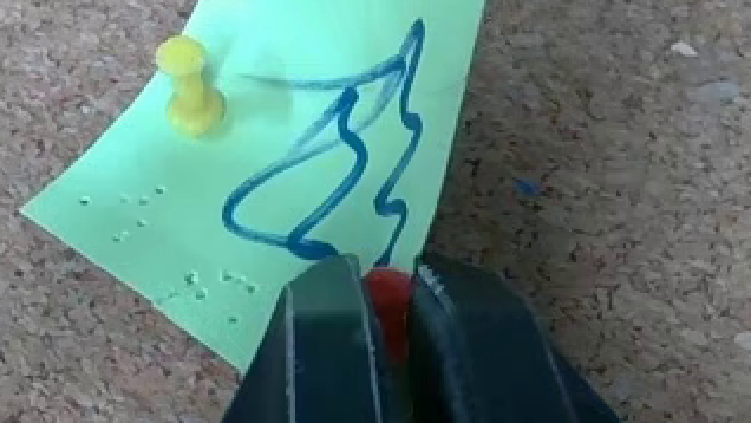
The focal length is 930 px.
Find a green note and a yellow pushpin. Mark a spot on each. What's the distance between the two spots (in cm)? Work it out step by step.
Green note: pixel (322, 31), depth ≈ 12.1 cm
Yellow pushpin: pixel (192, 86), depth ≈ 11.8 cm
Difference in the image plane ≈ 1.8 cm
Depth difference = 12.1 − 11.8 = 0.3 cm
Straight-line distance = √(difference in the image plane² + depth difference²) = √(1.8² + 0.3²) = 1.8 cm
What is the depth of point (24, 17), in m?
0.136
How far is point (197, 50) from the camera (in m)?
0.116
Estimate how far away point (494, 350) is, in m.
0.078
